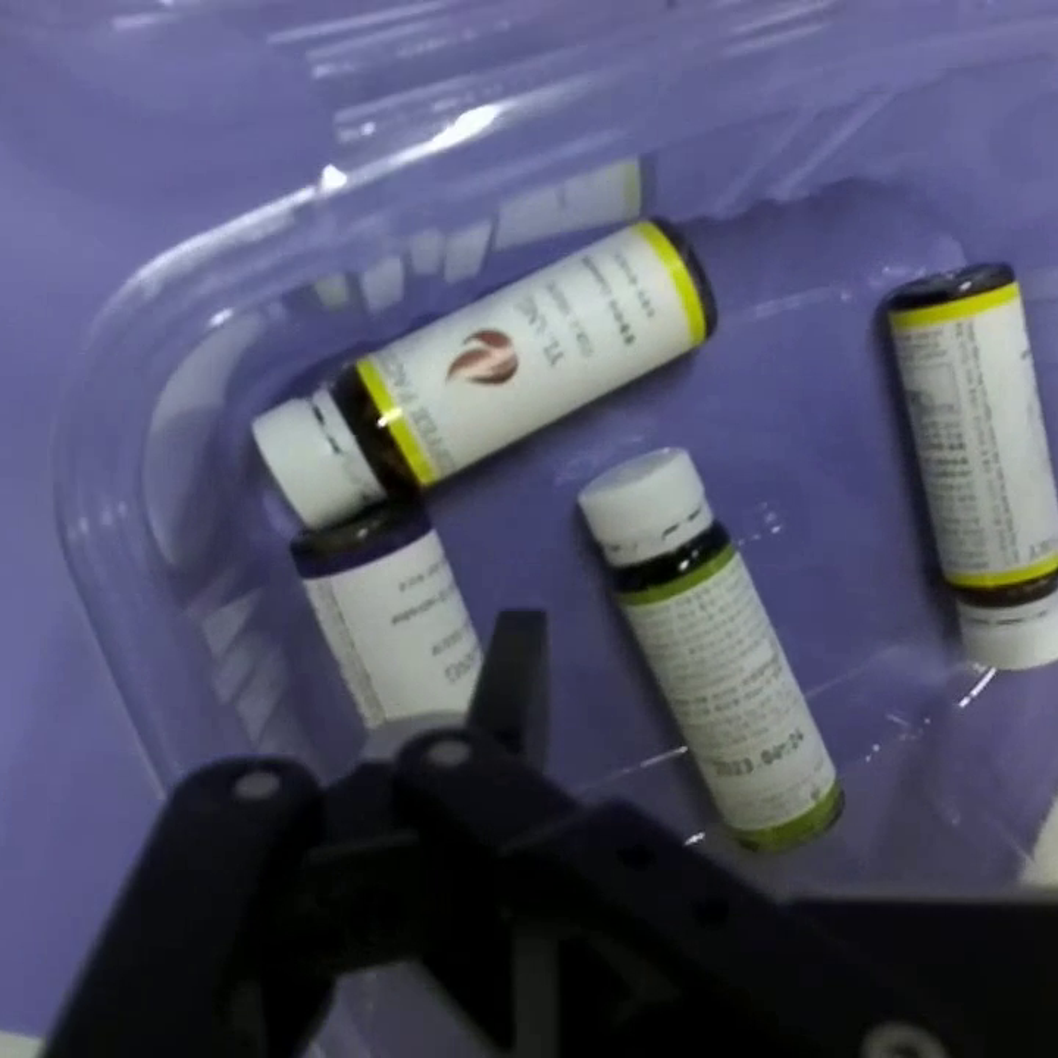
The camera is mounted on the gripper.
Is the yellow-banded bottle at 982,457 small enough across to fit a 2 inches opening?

yes

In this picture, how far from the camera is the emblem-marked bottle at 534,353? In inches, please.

approx. 7.1 inches

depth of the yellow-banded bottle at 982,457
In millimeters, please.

approx. 206 millimeters

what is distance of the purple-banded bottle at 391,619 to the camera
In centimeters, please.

approx. 18.1 centimeters

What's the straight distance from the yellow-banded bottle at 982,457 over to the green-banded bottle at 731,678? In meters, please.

approx. 0.064 meters

